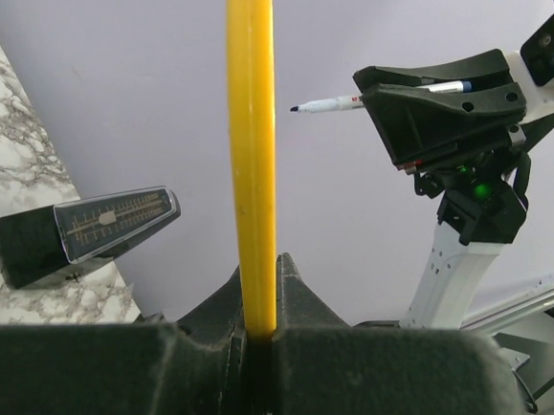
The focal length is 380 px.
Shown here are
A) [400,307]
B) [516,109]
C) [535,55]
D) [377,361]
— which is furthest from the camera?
[400,307]

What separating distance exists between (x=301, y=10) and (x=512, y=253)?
2.171ft

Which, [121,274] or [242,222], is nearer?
[242,222]

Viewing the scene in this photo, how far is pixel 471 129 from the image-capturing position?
27.0 cm

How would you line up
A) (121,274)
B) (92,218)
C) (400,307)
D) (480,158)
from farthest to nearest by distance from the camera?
(400,307)
(121,274)
(92,218)
(480,158)

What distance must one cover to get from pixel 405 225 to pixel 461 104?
0.552m

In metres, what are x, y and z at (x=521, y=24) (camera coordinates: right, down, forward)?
(0.468, -0.350, 0.700)

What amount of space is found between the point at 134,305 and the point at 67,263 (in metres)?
0.283

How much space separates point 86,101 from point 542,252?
3.223ft

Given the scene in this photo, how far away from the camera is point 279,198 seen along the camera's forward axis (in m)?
0.752

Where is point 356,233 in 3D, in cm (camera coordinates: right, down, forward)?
(16.6, 5.5, 77.7)

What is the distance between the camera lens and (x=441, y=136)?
0.901 ft

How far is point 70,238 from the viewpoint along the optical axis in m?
0.458

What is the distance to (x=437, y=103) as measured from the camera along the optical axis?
9.85 inches

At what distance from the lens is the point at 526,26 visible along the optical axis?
2.302 feet

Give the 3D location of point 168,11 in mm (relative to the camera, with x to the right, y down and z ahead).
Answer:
(-196, -354, 682)

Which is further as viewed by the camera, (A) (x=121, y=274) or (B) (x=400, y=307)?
(B) (x=400, y=307)

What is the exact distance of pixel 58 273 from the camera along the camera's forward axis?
18.31 inches

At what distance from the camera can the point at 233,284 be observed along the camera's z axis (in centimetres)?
10.7

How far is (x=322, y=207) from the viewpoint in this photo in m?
0.762

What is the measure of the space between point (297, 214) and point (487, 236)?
41.3 cm

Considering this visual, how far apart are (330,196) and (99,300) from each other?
457mm

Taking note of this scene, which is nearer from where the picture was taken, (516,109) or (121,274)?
(516,109)
